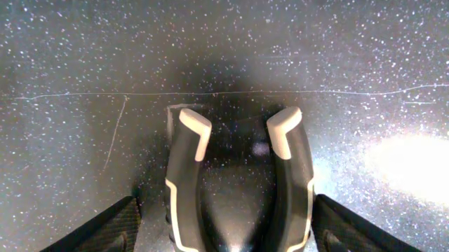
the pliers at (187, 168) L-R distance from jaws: Left 1.2 centimeters
